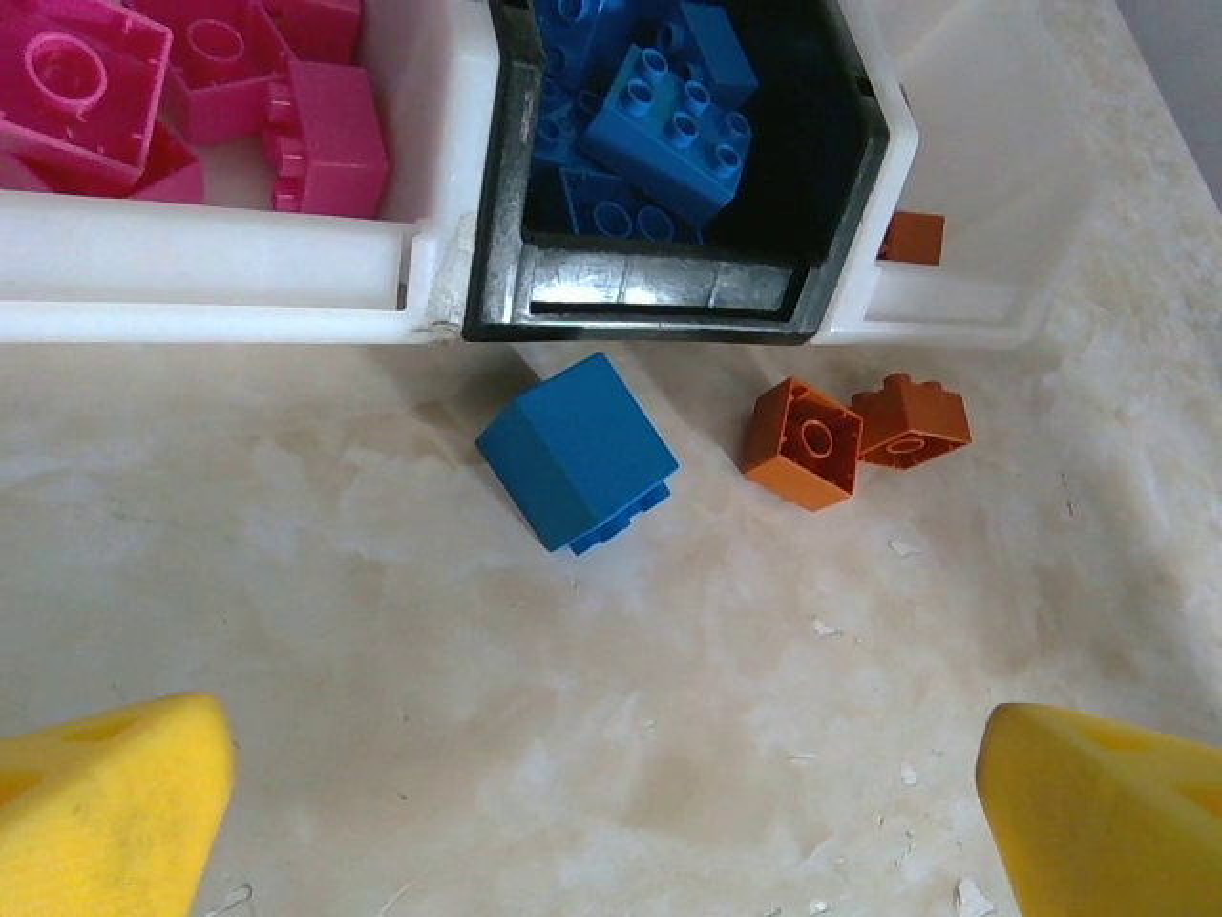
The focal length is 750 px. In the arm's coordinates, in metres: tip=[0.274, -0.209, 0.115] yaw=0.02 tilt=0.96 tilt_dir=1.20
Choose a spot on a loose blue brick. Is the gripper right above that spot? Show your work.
Loose blue brick: at (575, 453)
Where the gripper would land: (398, 761)
Error right in the image ~ 0.028 m
Error up in the image ~ 0.071 m
Image right, in the arm's axes = (cos(yaw), sin(yaw)) = (cos(0.02), sin(0.02)) = (1.000, 0.020)
Image up, in the arm's axes = (-sin(yaw), cos(yaw)) = (-0.020, 1.000)
Move = error right * image right + error up * image up = 0.028 * (1.000, 0.020) + 0.071 * (-0.020, 1.000) = (0.027, 0.072) m
Target = tip + move = (0.274, -0.209) + (0.027, 0.072) = (0.301, -0.137) m
Length of the move = sqrt(0.027**2 + 0.072**2) = 0.077 m
Lined up (within 0.02 m)? 0.077 >= 0.02, so no
